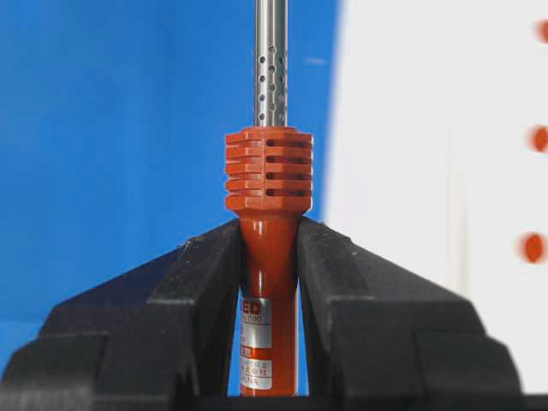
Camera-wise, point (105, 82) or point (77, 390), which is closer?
Point (77, 390) is closer to the camera.
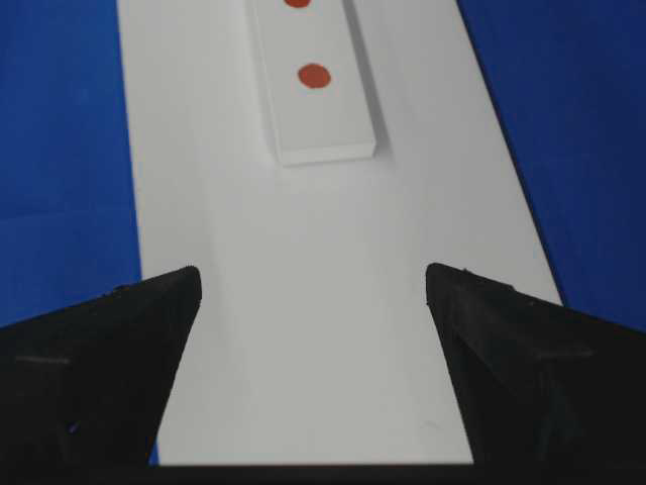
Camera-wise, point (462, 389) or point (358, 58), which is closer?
Point (462, 389) is closer to the camera.
